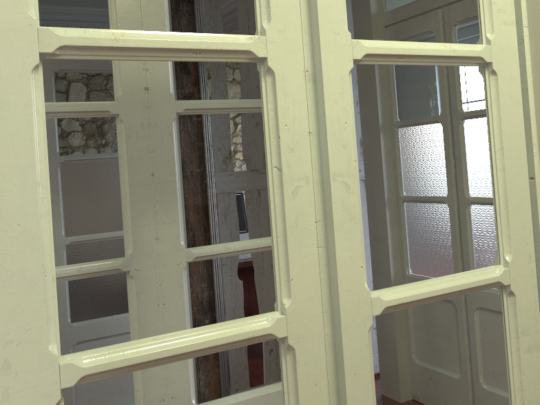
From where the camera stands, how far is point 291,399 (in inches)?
38.8

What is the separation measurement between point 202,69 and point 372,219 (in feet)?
4.38

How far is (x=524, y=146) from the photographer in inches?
48.2

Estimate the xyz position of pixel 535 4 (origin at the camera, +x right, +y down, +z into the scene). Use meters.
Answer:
(0.54, -0.40, 1.21)

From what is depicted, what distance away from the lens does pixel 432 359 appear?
3.48 meters

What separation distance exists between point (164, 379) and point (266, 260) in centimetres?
191

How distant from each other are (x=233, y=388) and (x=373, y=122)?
172 centimetres

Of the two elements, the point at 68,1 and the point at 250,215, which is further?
the point at 250,215

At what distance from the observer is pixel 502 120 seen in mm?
1192

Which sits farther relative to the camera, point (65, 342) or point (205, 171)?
point (205, 171)

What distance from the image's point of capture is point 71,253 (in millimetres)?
3122

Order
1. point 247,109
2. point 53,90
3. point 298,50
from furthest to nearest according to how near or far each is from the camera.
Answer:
point 53,90
point 247,109
point 298,50

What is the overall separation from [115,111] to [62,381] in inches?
39.8

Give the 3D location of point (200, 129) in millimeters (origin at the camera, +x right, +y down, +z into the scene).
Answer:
(-396, -415, 3431)

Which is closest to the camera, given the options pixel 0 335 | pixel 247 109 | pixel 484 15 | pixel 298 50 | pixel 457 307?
pixel 0 335

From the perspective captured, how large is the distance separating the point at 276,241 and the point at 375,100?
2.70 meters

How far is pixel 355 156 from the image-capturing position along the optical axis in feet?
3.40

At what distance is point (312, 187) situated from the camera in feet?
3.33

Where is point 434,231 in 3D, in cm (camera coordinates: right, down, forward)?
(90, 16, 335)

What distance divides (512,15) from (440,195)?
214 centimetres

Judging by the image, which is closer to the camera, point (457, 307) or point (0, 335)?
point (0, 335)

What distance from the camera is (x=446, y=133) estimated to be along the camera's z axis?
3.16 meters

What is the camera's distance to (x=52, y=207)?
306cm
